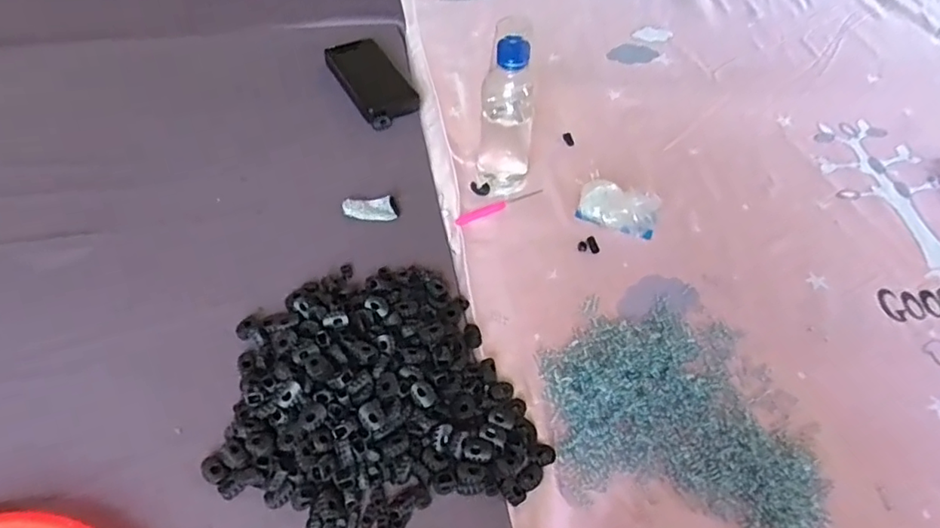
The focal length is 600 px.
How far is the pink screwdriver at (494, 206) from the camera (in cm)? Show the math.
Edges: (455, 223), (541, 189)
True span across the line of sight ≈ 10.2 cm
Span in the image = √((541 − 455)² + (223 − 189)²) = 92 px
Depth = focal length × true span / span in the image = 600 × 10.2 / 92 = 66.5 cm
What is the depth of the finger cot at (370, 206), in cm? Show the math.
Edges: (342, 212), (397, 207)
True span across the line of sight ≈ 5.8 cm
Span in the image = √((397 − 342)² + (212 − 207)²) = 55 px
Depth = focal length × true span / span in the image = 600 × 5.8 / 55 = 63.3 cm
